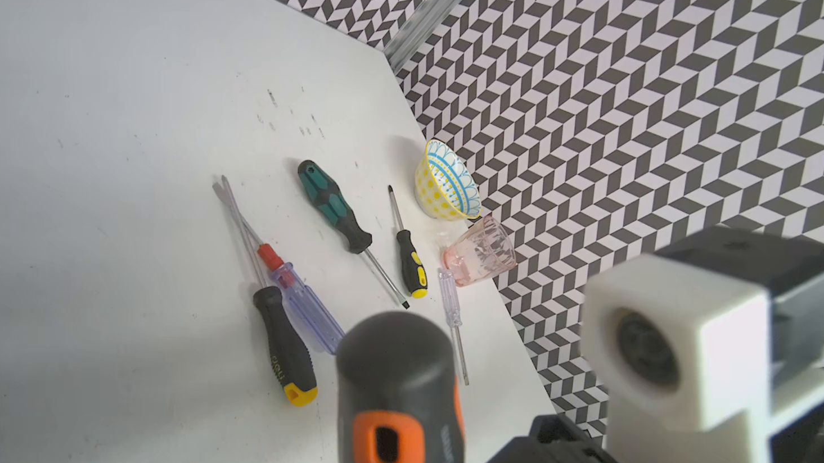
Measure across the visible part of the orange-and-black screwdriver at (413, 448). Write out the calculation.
Physical span: about 2.5 cm
Edges: (339, 451), (463, 447)
Span in pixels = sqrt((463 - 339)^2 + (451 - 447)^2) = 124 px
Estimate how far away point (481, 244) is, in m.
0.523
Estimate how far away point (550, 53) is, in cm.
60.7
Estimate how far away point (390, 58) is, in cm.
74.8
